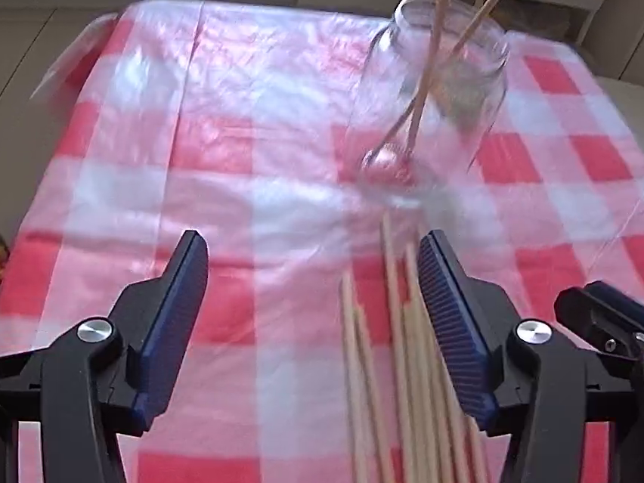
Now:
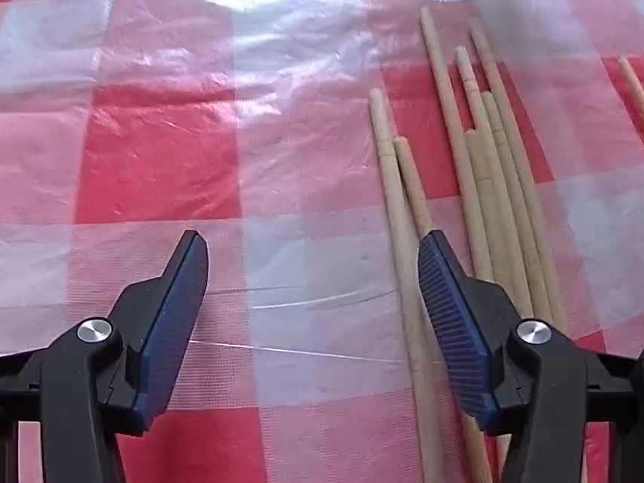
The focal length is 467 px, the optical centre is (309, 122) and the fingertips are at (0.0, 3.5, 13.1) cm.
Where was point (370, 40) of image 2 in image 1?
[346, 236]
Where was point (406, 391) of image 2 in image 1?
[350, 457]
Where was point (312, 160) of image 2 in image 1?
[301, 316]
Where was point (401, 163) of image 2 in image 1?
[357, 321]
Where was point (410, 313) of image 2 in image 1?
[355, 412]
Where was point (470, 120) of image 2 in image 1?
[407, 295]
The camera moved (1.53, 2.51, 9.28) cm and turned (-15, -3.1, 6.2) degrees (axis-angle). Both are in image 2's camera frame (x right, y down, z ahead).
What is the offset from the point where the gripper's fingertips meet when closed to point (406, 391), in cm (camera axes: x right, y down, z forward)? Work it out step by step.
Same point in image 1: (350, 457)
Lens distortion: too large to triangulate
Depth ≈ 11.3 cm
Right of the camera ≈ 2.7 cm
Down from the camera ≈ 7.5 cm
Offset = (right, down, depth) − fingertips = (2.7, 7.5, 11.3) − (0.0, 3.5, 13.1) = (2.7, 4.0, -1.8) cm
If I closed now, would that point be between the fingertips? no
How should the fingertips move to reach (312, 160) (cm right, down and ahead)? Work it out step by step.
Same point in image 1: (301, 316)
Lens distortion: small
Without the rotation = (301, 316) rotated by (15, 3.1, -6.2) degrees = (339, 183)
Shift in x = 339 − 312 = 27 px
Pixels from centre = 339 − 309 = 30 px
Depth = (focal length × move right − pixels from centre × move ahead) / shift = (467 × 1.53 − 30 × 9.28) / 27 = (714.51 − 278.4) / 27 = 436.11 / 27 = 16.2 cm
Right of the camera = (x − centre x) × depth / focal length = (312 − 309) × 16.2 / 467 = 0.1 cm
Down from the camera = (y − centre y) × depth / focal length = (160 − 122) × 16.2 / 467 = 1.3 cm
Offset = (right, down, depth) − fingertips = (0.1, 1.3, 16.2) − (0.0, 3.5, 13.1) = (0.1, -2.2, 3.1) cm
If I closed now, would that point be between the fingertips? no
